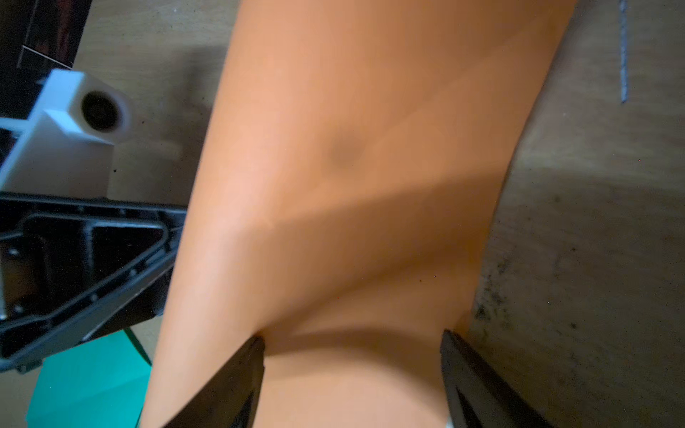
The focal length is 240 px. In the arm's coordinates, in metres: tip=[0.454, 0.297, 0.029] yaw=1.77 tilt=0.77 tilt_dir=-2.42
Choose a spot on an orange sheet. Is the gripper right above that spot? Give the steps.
Orange sheet: at (376, 98)
Where the gripper would land: (348, 348)
Error right in the picture ~ 0.021 m
Error up in the picture ~ 0.083 m
Picture right, in the arm's axes = (cos(yaw), sin(yaw)) = (cos(1.77), sin(1.77)) = (-0.198, 0.980)
Picture up, in the arm's axes = (-sin(yaw), cos(yaw)) = (-0.980, -0.198)
Move = error right * picture right + error up * picture up = 0.021 * (-0.198, 0.980) + 0.083 * (-0.980, -0.198) = (-0.085, 0.004) m
Target = tip + move = (0.454, 0.297) + (-0.085, 0.004) = (0.369, 0.301) m
Distance to move = sqrt((-0.085)**2 + 0.004**2) = 0.085 m
Lined up (within 0.02 m)? 0.085 >= 0.02, so no
